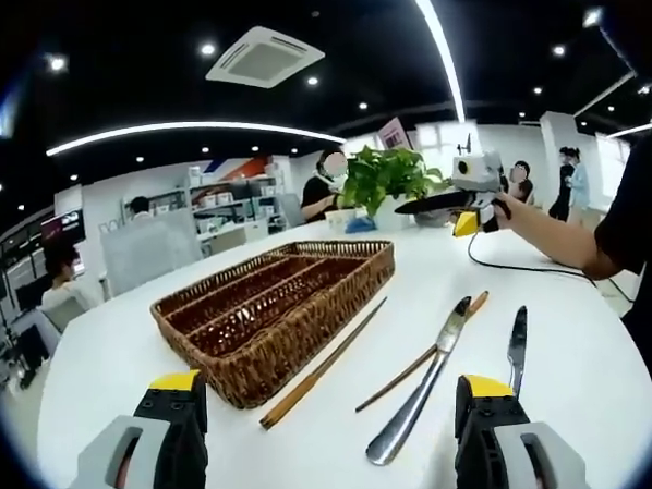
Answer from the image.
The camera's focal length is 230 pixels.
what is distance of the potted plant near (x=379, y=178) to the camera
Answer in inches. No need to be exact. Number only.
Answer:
28
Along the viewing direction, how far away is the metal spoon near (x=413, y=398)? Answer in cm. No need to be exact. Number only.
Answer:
13
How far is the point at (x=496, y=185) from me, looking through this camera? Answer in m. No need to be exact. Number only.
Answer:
0.29
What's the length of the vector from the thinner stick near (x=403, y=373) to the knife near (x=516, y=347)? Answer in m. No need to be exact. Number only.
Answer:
0.11
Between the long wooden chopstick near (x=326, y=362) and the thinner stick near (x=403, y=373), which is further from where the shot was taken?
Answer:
long wooden chopstick
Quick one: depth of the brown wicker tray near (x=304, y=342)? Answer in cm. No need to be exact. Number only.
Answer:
19
